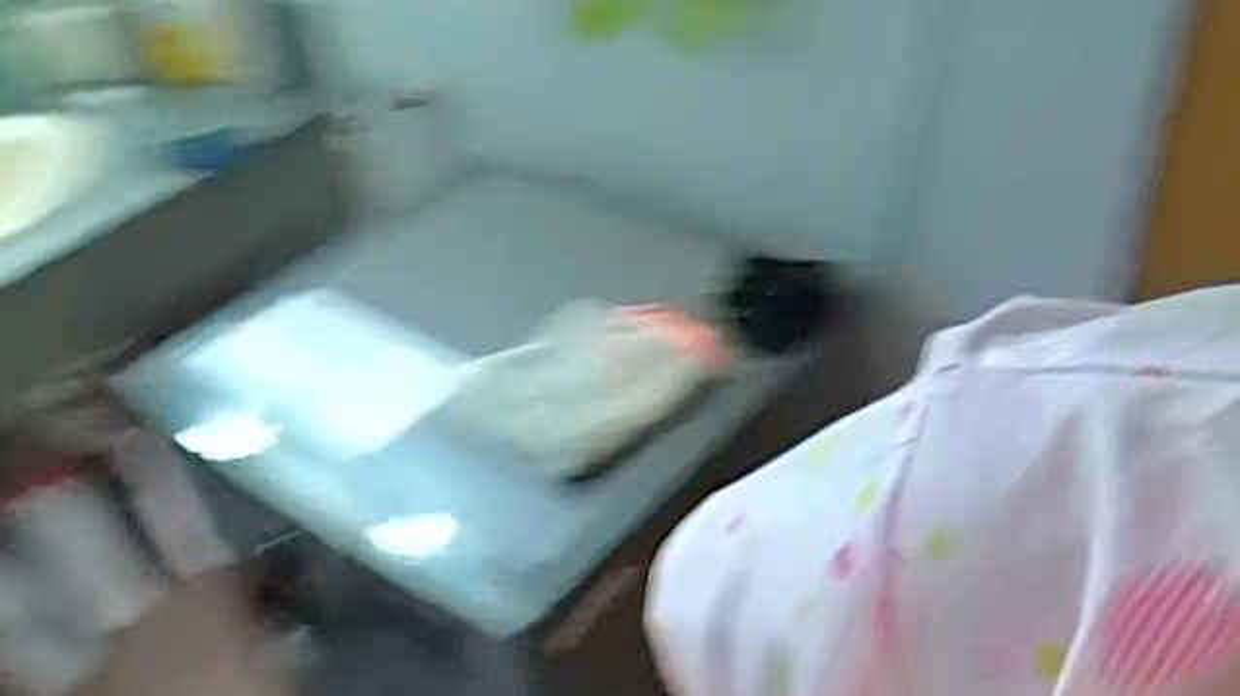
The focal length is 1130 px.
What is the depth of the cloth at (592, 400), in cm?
105.6
